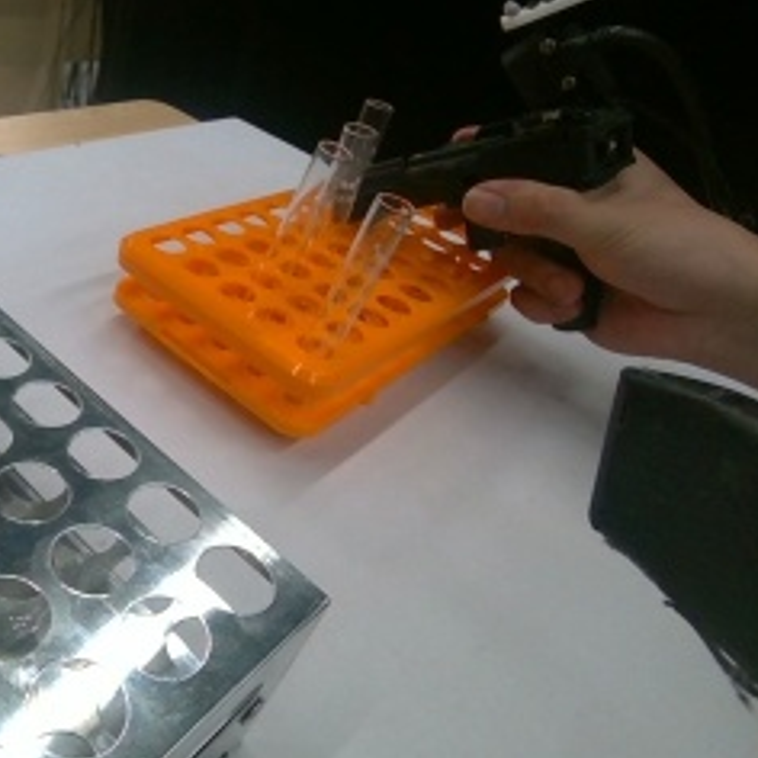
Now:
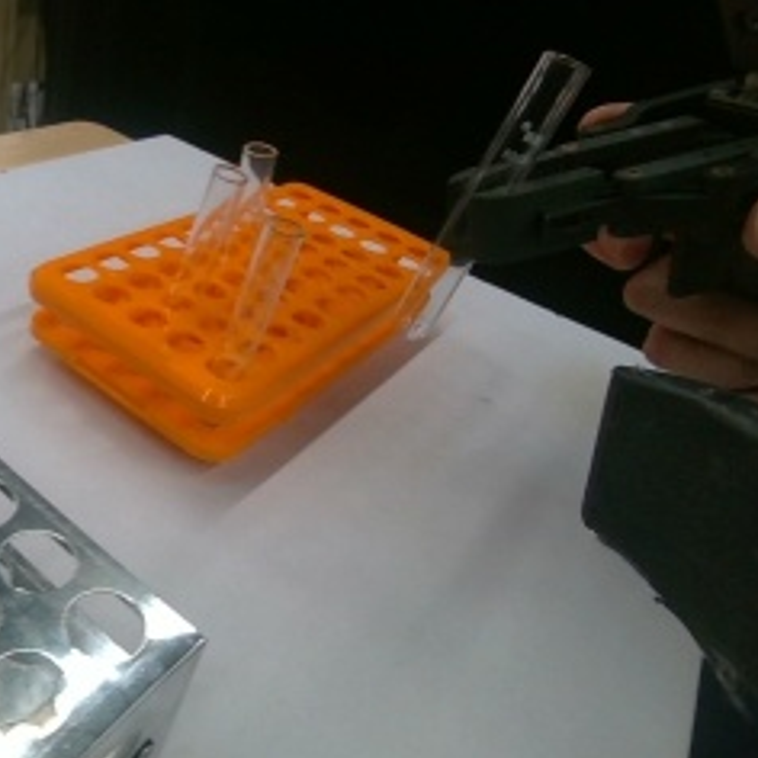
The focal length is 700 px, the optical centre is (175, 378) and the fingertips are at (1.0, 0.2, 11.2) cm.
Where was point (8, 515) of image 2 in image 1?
[131, 467]
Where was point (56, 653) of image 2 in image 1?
[189, 599]
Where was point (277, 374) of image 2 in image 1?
[365, 355]
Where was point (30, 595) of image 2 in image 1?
[159, 544]
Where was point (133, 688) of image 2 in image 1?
[266, 640]
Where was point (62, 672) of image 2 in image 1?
[197, 617]
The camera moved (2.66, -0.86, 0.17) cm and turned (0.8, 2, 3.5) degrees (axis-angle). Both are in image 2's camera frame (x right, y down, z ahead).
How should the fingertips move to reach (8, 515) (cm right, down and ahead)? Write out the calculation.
Match in image 1: (131, 467)
Lens distortion: small
Corrected for the turn = (131, 467) rotated by (-0.8, -2, -3.5) degrees = (112, 480)
Shift in x = 112 - 8 = 104 px
Pixels from centre = 112 - 175 = -63 px
Depth = (focal length × move right - pixels from centre × move ahead) / shift = (700 × 2.66 - (-63) × 0.17) / 104 = (1862 - (-10.71)) / 104 = 1872.71 / 104 = 18.0 cm
Right of the camera = (x - centre x) × depth / focal length = (8 - 175) × 18.0 / 700 = -4.3 cm
Down from the camera = (y - centre y) × depth / focal length = (515 - 378) × 18.0 / 700 = 3.5 cm
Offset = (right, down, depth) - fingertips = (-4.3, 3.5, 18.0) - (1.0, 0.2, 11.2) = (-5.3, 3.3, 6.8) cm
Would the fingertips close on that exact spot? no
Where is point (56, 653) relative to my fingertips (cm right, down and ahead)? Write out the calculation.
Match in image 1: (189, 599)
Lens distortion: small
Corrected for the turn = (189, 599) rotated by (-0.8, -2, -3.5) degrees = (178, 609)
Shift in x = 178 - 56 = 122 px
Pixels from centre = 178 - 175 = 3 px
Depth = (focal length × move right - pixels from centre × move ahead) / shift = (700 × 2.66 - 3 × 0.17) / 122 = (1862 - 0.51) / 122 = 1861.49 / 122 = 15.3 cm
Right of the camera = (x - centre x) × depth / focal length = (56 - 175) × 15.3 / 700 = -2.6 cm
Down from the camera = (y - centre y) × depth / focal length = (653 - 378) × 15.3 / 700 = 6.0 cm
Offset = (right, down, depth) - fingertips = (-2.6, 6.0, 15.3) - (1.0, 0.2, 11.2) = (-3.6, 5.8, 4.1) cm
Would the fingertips close on that exact spot? no
